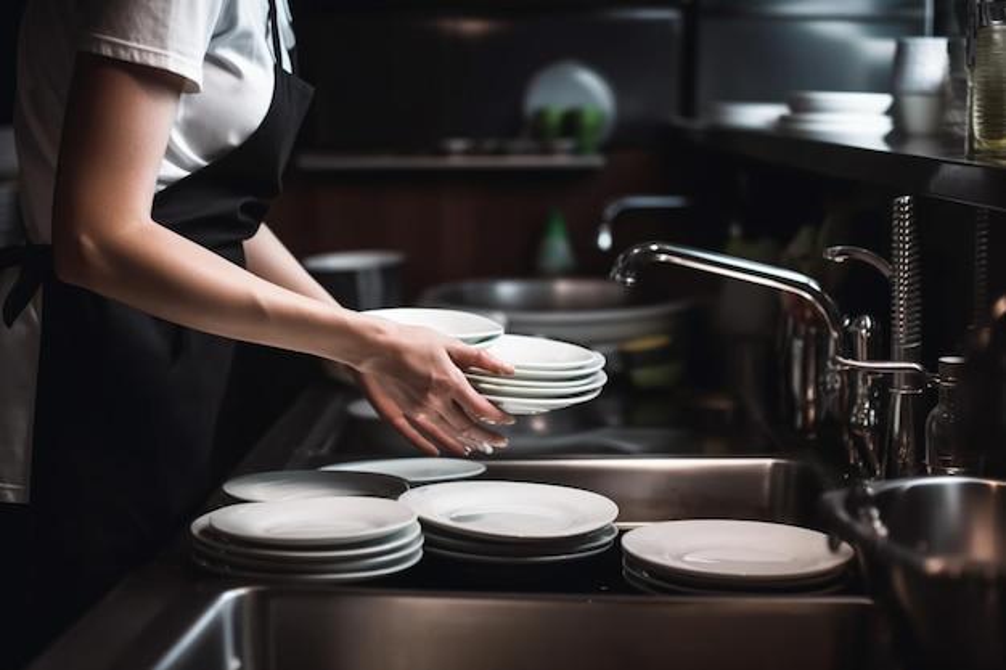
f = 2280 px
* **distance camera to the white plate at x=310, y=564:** 2.30 m
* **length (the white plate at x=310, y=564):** 0.23 m
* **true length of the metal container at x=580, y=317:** 0.41 m
